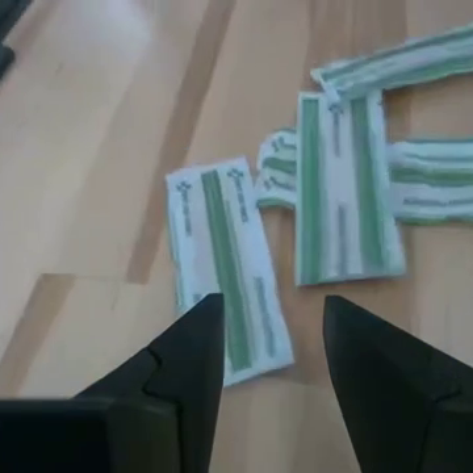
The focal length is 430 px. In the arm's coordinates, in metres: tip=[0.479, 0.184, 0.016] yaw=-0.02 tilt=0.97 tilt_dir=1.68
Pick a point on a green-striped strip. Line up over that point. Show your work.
Green-striped strip: at (224, 243)
Going straight down, the gripper lands at: (284, 346)
Offset right in the picture ≈ -0.019 m
Offset up in the picture ≈ 0.040 m
Picture right, in the arm's axes = (cos(yaw), sin(yaw)) = (cos(-0.02), sin(-0.02)) = (1.000, -0.020)
Picture up, in the arm's axes = (-sin(yaw), cos(yaw)) = (0.020, 1.000)
Move = offset right × picture right + offset up × picture up = -0.019 × (1.000, -0.020) + 0.040 × (0.020, 1.000) = (-0.018, 0.040) m
Target = tip + move = (0.479, 0.184) + (-0.018, 0.040) = (0.461, 0.224) m
Distance to move = √((-0.018)² + 0.040²) = 0.044 m
Lined up already (within 0.02 m)? 0.044 ≥ 0.02, so no
